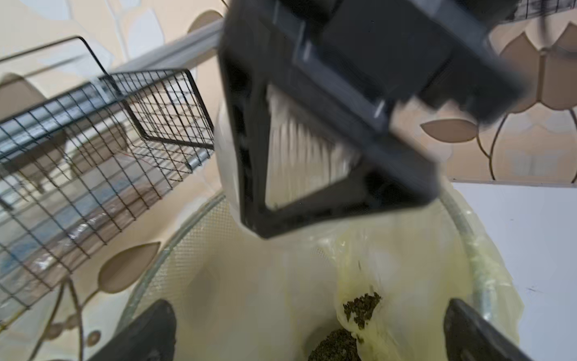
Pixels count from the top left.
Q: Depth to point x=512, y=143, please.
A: 501 mm
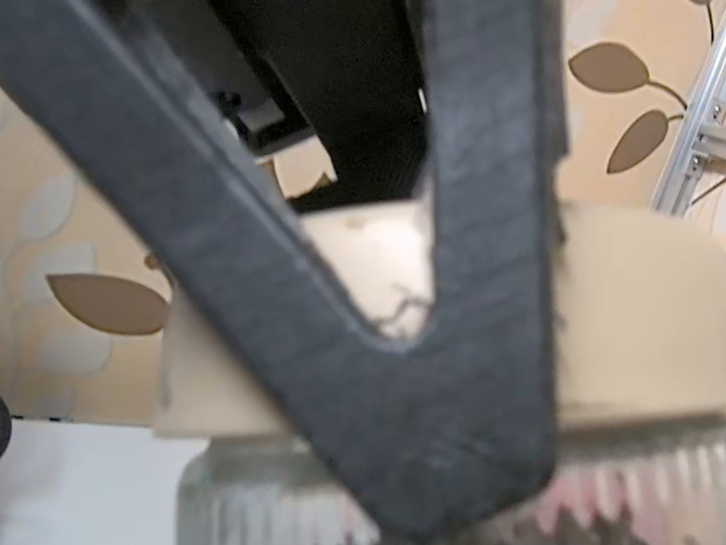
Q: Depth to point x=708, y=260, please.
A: 65 mm
